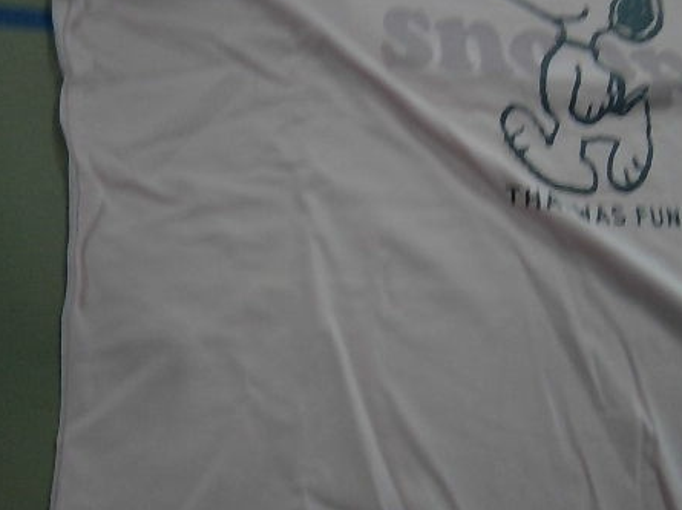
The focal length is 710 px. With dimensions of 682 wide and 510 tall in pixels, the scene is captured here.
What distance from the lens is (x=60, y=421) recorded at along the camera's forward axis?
269 mm

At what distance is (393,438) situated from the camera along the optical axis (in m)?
0.296

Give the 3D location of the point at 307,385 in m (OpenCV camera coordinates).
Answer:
(-0.014, 0.054, 0.293)

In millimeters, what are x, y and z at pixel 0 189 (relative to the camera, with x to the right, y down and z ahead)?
(-133, -26, 283)

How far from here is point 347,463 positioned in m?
0.290

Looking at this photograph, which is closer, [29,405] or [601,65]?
[29,405]

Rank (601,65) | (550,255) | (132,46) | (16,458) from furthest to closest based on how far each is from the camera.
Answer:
(601,65)
(550,255)
(132,46)
(16,458)

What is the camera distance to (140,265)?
0.287 meters

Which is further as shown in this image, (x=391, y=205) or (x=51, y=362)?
(x=391, y=205)

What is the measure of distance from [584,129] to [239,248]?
0.182m

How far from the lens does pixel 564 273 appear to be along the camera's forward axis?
333 mm

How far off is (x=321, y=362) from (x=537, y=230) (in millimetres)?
121

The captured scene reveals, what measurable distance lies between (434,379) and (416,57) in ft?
0.494

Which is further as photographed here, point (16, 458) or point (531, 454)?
point (531, 454)

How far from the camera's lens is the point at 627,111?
36.1cm

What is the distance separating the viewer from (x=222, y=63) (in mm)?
315

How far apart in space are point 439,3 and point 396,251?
128mm

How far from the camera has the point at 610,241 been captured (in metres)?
0.342

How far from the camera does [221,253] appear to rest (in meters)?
0.296

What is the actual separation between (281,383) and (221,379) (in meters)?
0.024

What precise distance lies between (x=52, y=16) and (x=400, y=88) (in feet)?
0.501

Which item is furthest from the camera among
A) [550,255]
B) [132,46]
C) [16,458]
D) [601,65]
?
[601,65]

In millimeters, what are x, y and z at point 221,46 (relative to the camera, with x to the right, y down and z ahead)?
(-53, -92, 316)
